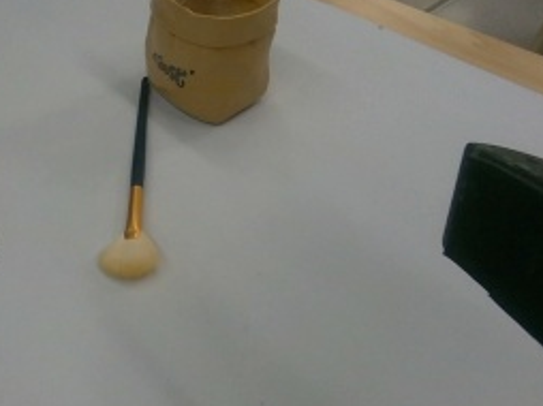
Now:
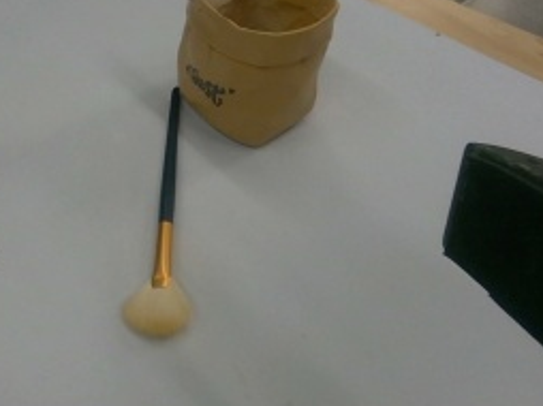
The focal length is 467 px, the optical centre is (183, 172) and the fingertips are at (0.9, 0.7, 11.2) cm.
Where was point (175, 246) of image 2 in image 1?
[145, 206]
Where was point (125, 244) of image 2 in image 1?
[101, 207]
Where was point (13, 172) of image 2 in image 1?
[1, 153]
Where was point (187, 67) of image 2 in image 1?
[153, 55]
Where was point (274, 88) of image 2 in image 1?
[228, 68]
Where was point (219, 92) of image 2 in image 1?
[181, 75]
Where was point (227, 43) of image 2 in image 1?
[185, 29]
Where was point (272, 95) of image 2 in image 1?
[227, 74]
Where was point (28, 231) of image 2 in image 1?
[15, 201]
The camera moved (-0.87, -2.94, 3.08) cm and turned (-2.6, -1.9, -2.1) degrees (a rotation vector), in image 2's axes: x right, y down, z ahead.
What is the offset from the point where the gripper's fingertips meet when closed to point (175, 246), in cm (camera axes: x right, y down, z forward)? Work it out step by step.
In image 1: (145, 206)
Lens distortion: small
Without the rotation = (145, 206) rotated by (2.6, 1.9, 2.1) degrees = (160, 184)
Parallax in y = 184 - 246 = -62 px
Pixels from centre = 184 - 172 = 12 px
Depth = (focal length · move down - pixels from centre · move ahead) / parallax = (467 · (-2.94) - 12 · 3.08) / (-62) = (-1372.98 - 36.96) / (-62) = -1409.94 / (-62) = 22.7 cm
Right of the camera = (x - centre x) · depth / focal length = (175 - 183) · 22.7 / 467 = -0.4 cm
Down from the camera = (y - centre y) · depth / focal length = (246 - 172) · 22.7 / 467 = 3.6 cm
Offset = (right, down, depth) - fingertips = (-0.4, 3.6, 22.7) - (0.9, 0.7, 11.2) = (-1.3, 2.9, 11.5) cm
Between the fingers? no
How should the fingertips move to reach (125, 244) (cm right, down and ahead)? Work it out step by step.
In image 1: (101, 207)
Lens distortion: small
Without the rotation = (101, 207) rotated by (2.6, 1.9, 2.1) degrees = (116, 183)
Parallax in y = 183 - 244 = -61 px
Pixels from centre = 183 - 172 = 11 px
Depth = (focal length · move down - pixels from centre · move ahead) / parallax = (467 · (-2.94) - 11 · 3.08) / (-61) = (-1372.98 - 33.88) / (-61) = -1406.86 / (-61) = 23.1 cm
Right of the camera = (x - centre x) · depth / focal length = (125 - 183) · 23.1 / 467 = -2.9 cm
Down from the camera = (y - centre y) · depth / focal length = (244 - 172) · 23.1 / 467 = 3.6 cm
Offset = (right, down, depth) - fingertips = (-2.9, 3.6, 23.1) - (0.9, 0.7, 11.2) = (-3.8, 2.9, 11.9) cm
Between the fingers? no
